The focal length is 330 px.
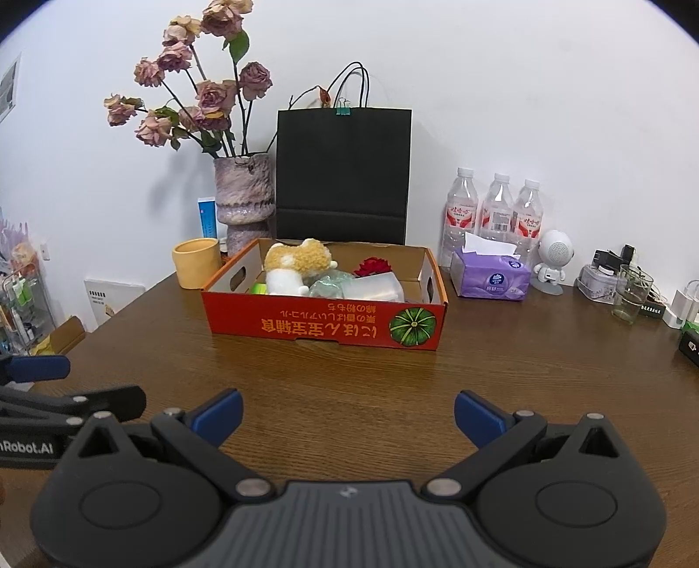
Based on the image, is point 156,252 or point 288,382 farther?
point 156,252

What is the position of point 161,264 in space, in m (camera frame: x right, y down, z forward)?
(-0.602, -0.163, 0.906)

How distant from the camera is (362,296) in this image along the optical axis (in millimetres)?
467

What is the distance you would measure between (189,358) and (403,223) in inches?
16.82

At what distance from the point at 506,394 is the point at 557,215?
494 millimetres

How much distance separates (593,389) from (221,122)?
746 millimetres

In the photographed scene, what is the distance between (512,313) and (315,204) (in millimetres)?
418

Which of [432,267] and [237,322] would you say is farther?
[432,267]

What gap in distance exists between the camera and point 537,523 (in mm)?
41

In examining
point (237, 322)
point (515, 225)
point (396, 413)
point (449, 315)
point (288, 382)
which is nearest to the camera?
point (396, 413)

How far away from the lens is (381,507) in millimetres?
51

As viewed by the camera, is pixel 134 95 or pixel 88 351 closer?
pixel 88 351

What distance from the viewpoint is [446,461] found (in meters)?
0.276

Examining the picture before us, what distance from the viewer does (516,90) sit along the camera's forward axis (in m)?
0.492

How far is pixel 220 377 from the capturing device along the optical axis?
1.219 feet

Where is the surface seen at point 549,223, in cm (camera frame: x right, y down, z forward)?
(45.2, -20.8, 61.6)

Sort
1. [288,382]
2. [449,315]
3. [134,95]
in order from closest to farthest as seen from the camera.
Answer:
[288,382]
[449,315]
[134,95]

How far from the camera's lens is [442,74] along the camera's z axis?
51.5 cm

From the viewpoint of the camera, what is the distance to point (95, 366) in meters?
0.370

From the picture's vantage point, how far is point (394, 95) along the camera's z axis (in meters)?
0.563

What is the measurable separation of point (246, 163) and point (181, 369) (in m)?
0.429

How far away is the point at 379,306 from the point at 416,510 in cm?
35.4

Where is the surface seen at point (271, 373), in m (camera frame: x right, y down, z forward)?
(-0.096, 0.070, 0.385)
